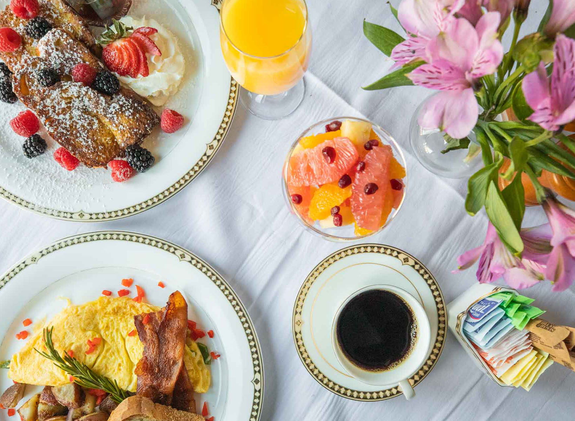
<question>How broad is the white plate with gold rim at 339,289? Give it in m.</question>
<answer>0.153m</answer>
<question>How wide is the white coffee cup at 407,364 where the fingers would close on it? Give it in m.</question>
<answer>0.092m</answer>
<question>Quick check: width of the glass fruit bowl at 345,178? Give it in m.</question>
<answer>0.114m</answer>
